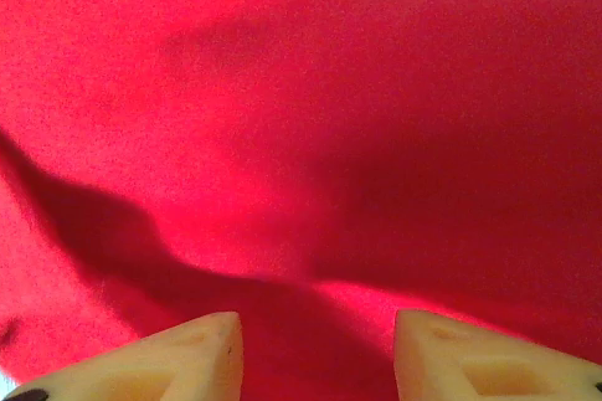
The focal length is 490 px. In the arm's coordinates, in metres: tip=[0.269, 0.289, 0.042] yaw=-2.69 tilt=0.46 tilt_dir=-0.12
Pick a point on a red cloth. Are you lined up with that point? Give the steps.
Red cloth: at (194, 104)
Where the gripper would land: (356, 279)
Gap right in the image ≈ -0.035 m
Gap up in the image ≈ 0.042 m
Image right, in the arm's axes = (cos(yaw), sin(yaw)) = (cos(-2.69), sin(-2.69)) = (-0.900, -0.436)
Image up, in the arm's axes = (-sin(yaw), cos(yaw)) = (0.436, -0.900)
Move = gap right × image right + gap up × image up = -0.035 × (-0.900, -0.436) + 0.042 × (0.436, -0.900) = (0.050, -0.023) m
Target = tip + move = (0.269, 0.289) + (0.050, -0.023) = (0.319, 0.266) m
Length of the move = √(0.050² + (-0.023)²) = 0.055 m
Lined up (within 0.02 m)? 0.055 ≥ 0.02, so no
